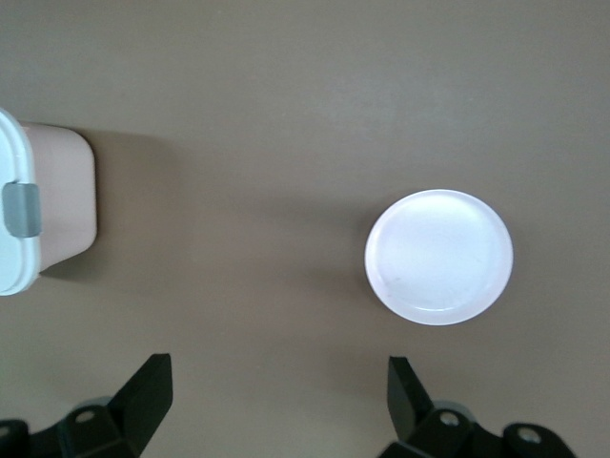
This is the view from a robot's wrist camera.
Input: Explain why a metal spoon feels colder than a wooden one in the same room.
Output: Metal conducts heat away from your hand faster than wood does, so it feels colder even at the same temperature.
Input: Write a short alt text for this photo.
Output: White round dish and lidded container near a gripper
Input: what depth is the point at <438, 256> at
I need it in cm. No need to be exact. Answer in JSON.
Output: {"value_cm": 49}
Input: Please estimate how far point <537, 380> lies from the point at <438, 256>. I need it in cm. No need to be exact. Answer in JSON.
Output: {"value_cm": 22}
Input: Need depth of point <192, 32> from the camera. I need it in cm. No need to be exact. Answer in JSON.
Output: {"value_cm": 51}
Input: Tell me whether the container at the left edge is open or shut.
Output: The container is shut, with its lid on.
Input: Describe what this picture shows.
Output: A round white dish and a pale container with a light blue lid sit on a plain greyish-beige surface, with two black gripper fingers at the bottom edge.
